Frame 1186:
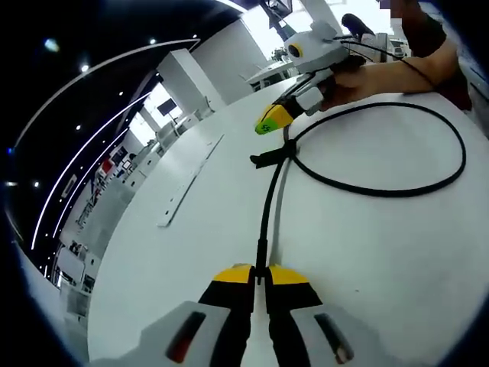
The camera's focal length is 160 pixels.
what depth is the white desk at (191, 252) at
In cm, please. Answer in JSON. {"result_cm": 18.0}
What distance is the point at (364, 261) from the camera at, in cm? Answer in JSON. {"result_cm": 8.6}
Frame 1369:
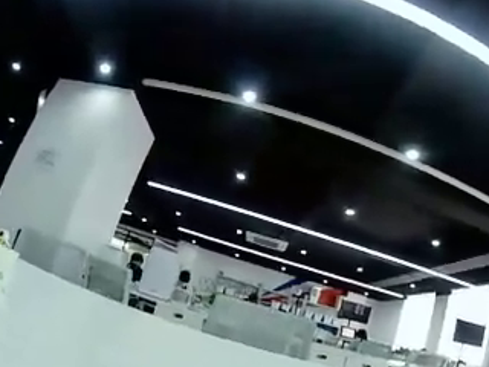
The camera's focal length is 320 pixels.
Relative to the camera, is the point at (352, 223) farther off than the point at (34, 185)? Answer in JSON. {"result": true}
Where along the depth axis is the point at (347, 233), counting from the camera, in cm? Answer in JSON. {"result_cm": 533.3}
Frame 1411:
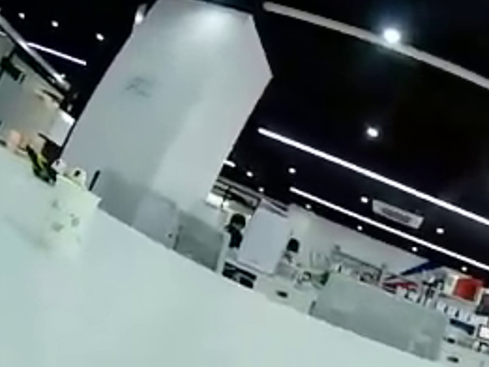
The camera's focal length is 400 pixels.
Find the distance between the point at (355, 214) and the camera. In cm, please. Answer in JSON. {"result_cm": 520.6}
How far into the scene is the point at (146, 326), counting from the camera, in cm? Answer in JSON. {"result_cm": 36.9}
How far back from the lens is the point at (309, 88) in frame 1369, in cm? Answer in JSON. {"result_cm": 294.1}
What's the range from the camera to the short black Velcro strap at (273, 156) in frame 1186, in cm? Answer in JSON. {"result_cm": 21.6}
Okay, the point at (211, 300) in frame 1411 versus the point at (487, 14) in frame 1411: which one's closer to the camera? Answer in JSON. {"result": "point at (211, 300) in frame 1411"}
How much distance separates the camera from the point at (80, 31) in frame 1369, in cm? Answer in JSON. {"result_cm": 286.2}
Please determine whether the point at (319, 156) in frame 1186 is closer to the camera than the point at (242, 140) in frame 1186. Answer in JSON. {"result": true}
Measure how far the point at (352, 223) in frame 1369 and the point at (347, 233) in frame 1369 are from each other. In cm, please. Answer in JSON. {"result_cm": 34.0}
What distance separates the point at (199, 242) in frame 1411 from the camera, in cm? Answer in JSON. {"result_cm": 263.7}
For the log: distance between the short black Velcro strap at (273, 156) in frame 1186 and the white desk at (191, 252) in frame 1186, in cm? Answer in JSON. {"result_cm": 16.7}
